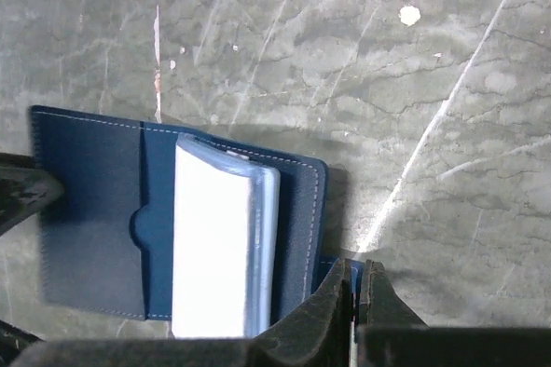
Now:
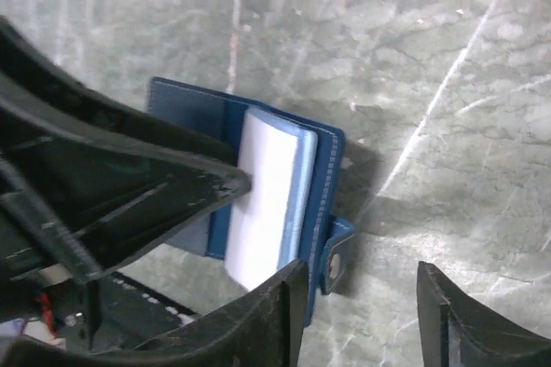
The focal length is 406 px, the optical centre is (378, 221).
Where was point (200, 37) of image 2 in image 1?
[115, 73]
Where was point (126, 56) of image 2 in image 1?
[22, 91]
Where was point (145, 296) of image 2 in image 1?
hidden
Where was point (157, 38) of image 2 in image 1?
[60, 72]
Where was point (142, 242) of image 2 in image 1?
moved
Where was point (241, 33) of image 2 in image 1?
[164, 71]
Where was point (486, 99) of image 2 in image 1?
[474, 161]
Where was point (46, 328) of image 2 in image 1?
out of view
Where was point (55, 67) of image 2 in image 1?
out of view
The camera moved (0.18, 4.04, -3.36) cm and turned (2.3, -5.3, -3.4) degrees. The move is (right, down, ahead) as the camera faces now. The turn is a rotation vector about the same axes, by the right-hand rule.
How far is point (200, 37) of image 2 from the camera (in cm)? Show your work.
Same point in image 1: (115, 73)
Lens distortion: small
Corrected for the turn = (115, 73) rotated by (-2.3, 5.3, 3.4) degrees = (177, 85)
Disparity in y = 85 - 37 = 48 px
Pixels from centre = 85 - 221 = -136 px
Depth = (focal length × move down - pixels from centre × move ahead) / disparity = (406 × 4.04 - (-136) × (-3.36)) / 48 = (1640.24 - 456.96) / 48 = 1183.28 / 48 = 24.7 cm
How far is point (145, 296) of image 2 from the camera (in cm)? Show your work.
Same point in image 1: hidden, so can't triangulate
Depth by eye ≈ 31.6 cm
